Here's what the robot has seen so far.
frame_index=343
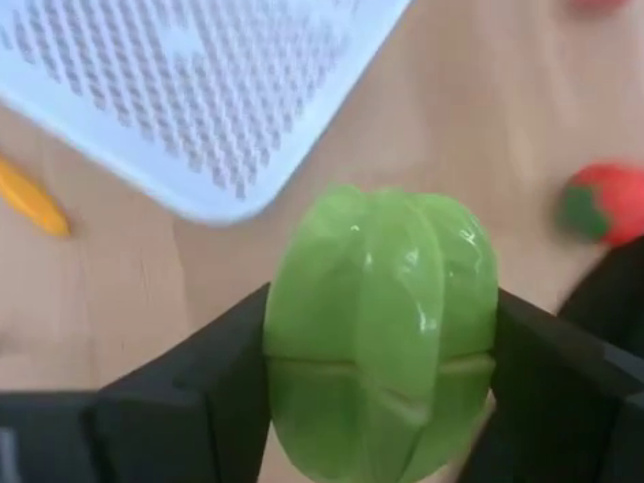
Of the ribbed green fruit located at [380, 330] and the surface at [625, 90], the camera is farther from the surface at [625, 90].
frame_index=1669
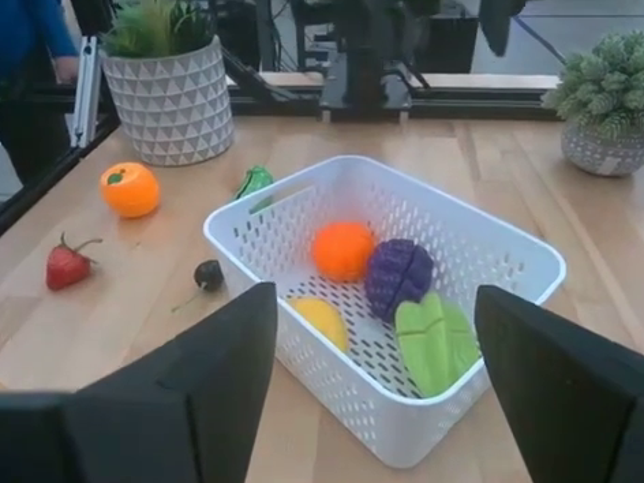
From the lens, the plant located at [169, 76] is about 47.1 centimeters away.
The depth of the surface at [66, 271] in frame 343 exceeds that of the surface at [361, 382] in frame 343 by 13.9 centimeters.
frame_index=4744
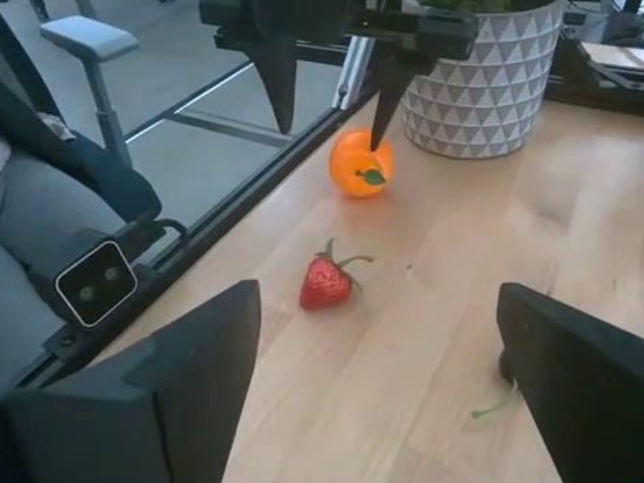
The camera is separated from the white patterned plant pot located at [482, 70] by 34.4 centimeters.
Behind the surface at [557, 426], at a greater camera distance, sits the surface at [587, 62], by 35.4 centimeters.
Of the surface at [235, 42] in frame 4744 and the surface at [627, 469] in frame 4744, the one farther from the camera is the surface at [235, 42] in frame 4744.
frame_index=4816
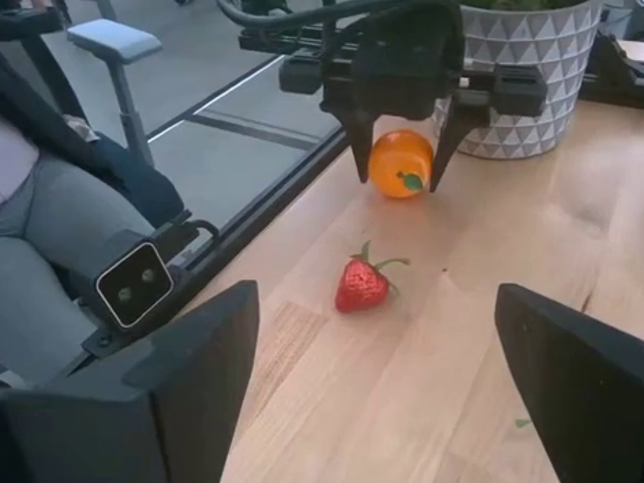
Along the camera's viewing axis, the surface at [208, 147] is 231.5 centimeters out.
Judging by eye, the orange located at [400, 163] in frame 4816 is 34.2 centimeters from the camera.
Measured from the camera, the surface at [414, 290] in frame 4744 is 29.7 centimeters away.
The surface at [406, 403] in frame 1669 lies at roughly 19.0 centimeters from the camera.
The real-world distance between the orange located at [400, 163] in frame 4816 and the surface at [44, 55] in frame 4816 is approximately 87.9 centimeters.
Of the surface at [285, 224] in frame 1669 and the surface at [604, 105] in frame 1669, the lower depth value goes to the surface at [285, 224] in frame 1669.
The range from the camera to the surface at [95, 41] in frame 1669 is 59.7 centimeters.
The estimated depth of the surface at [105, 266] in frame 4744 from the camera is 27.9 centimeters.
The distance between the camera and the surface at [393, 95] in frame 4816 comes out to 25.7 centimeters.
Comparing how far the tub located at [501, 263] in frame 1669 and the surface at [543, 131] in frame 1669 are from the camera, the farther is the surface at [543, 131] in frame 1669.
